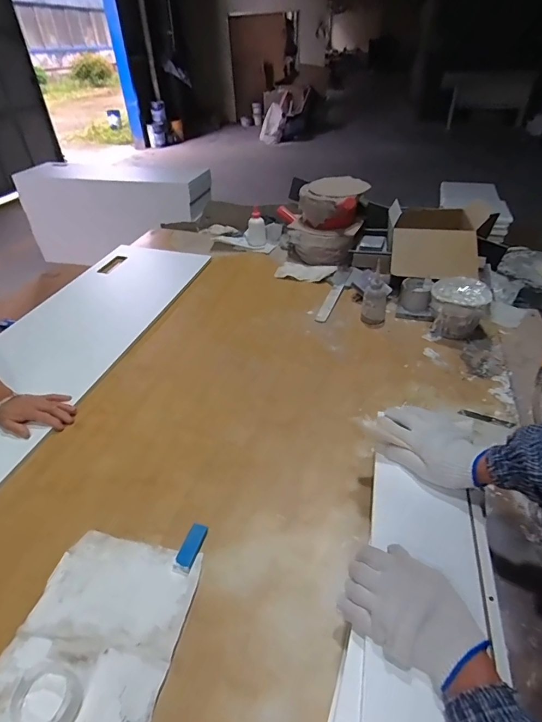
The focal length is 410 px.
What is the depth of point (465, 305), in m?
0.943
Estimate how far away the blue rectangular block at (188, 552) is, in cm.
60.7
